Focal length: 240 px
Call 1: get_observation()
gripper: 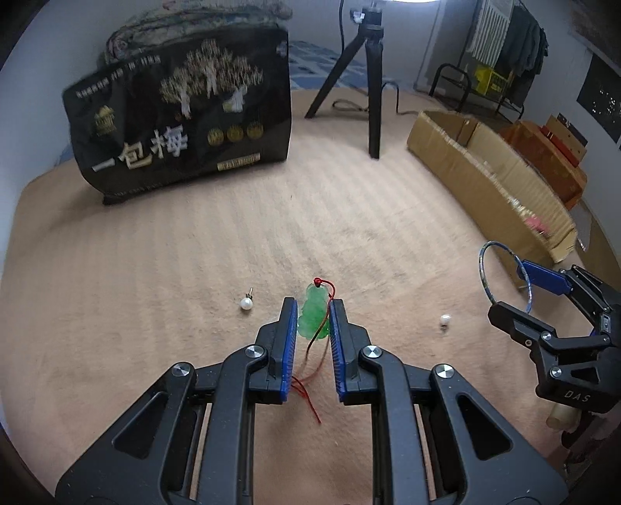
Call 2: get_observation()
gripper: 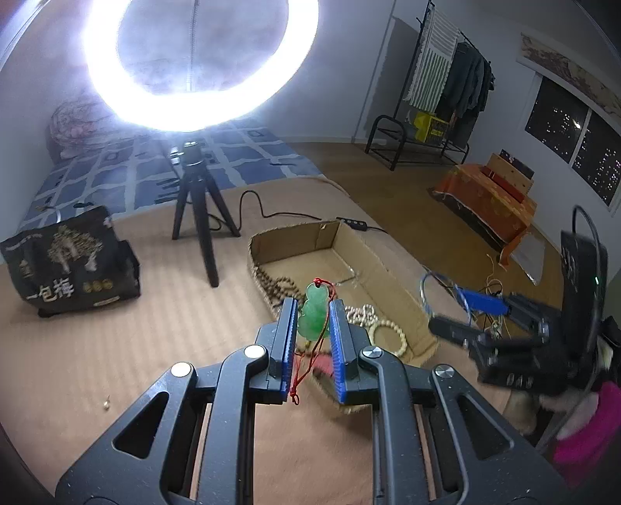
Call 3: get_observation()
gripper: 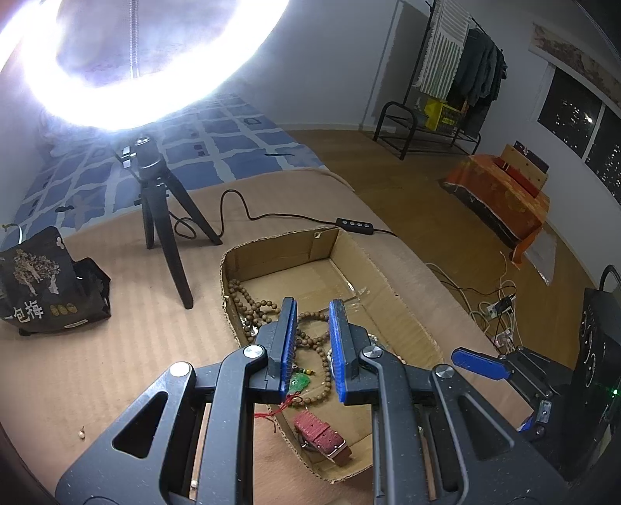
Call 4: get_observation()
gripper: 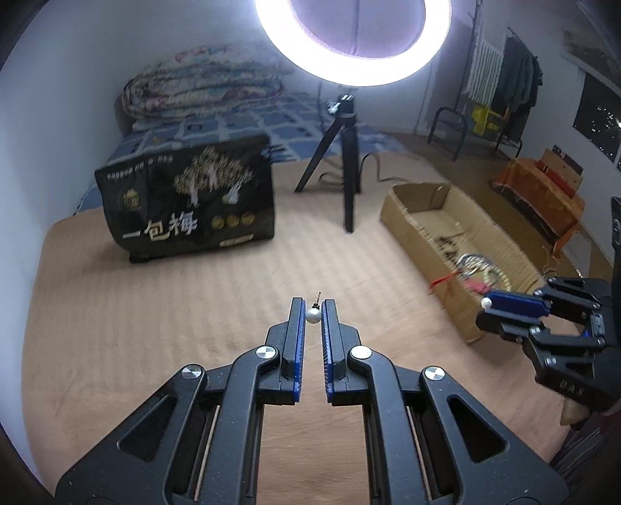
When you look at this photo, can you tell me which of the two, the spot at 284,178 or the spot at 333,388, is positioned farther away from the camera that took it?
the spot at 284,178

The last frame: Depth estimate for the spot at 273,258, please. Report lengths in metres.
roughly 0.318 m

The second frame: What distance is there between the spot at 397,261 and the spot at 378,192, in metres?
roughly 1.033 m

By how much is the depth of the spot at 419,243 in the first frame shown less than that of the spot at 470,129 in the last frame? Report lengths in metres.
1.329 m

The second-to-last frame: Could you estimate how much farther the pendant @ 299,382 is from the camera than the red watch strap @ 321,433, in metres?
roughly 0.078 m

